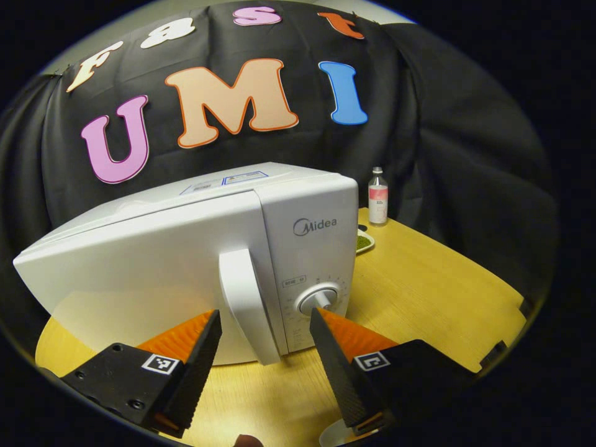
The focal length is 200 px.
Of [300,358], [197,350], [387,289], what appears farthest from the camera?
[387,289]

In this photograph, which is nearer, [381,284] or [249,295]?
[249,295]

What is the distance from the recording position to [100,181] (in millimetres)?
397

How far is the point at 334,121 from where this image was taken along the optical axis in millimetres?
562

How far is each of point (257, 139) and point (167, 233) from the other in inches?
20.08

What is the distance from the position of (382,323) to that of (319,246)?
0.233m

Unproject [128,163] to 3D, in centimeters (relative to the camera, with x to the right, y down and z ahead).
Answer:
(-51.0, -22.2, 42.0)

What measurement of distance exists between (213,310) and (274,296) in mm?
49

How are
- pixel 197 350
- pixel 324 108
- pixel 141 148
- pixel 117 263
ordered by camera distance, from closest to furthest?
pixel 197 350 → pixel 117 263 → pixel 141 148 → pixel 324 108

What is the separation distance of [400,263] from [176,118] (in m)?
0.726

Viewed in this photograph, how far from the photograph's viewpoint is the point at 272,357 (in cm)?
14.0

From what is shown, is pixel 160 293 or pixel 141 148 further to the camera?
pixel 141 148

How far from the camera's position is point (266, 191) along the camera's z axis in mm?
117

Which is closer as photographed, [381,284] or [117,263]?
[117,263]

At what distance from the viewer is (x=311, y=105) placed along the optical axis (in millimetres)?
522

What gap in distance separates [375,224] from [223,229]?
0.528 meters

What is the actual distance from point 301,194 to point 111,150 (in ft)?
2.245

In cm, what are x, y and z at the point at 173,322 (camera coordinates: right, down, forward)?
(-10.8, 10.3, 13.2)

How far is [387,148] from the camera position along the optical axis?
2.106 feet

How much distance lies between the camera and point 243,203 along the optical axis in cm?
11.0

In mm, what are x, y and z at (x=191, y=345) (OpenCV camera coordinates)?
(-53, 74, 75)

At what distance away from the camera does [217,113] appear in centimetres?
45.4

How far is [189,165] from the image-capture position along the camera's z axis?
19.28 inches
